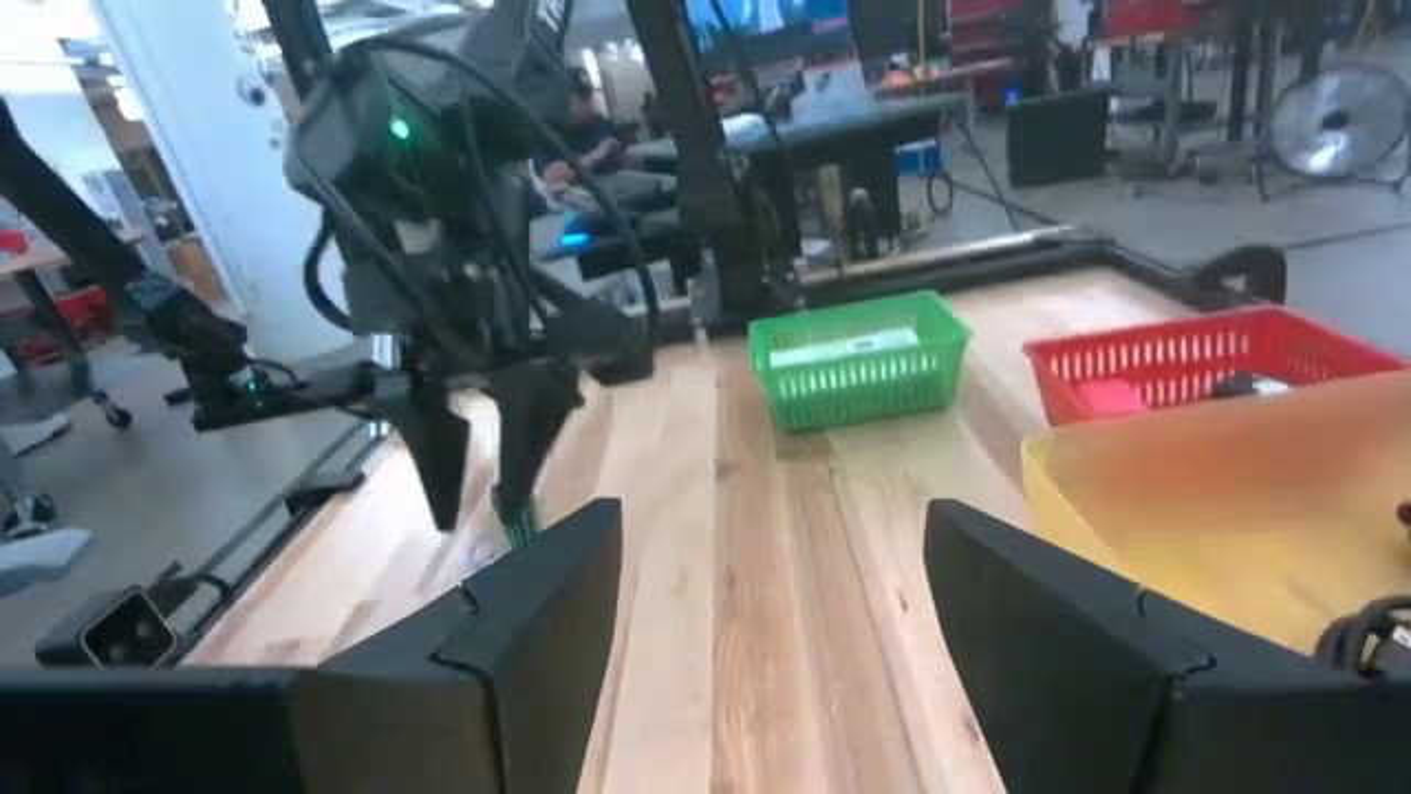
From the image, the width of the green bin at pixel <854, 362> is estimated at 14 centimetres.
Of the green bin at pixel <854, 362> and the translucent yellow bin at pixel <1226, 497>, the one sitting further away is the green bin.
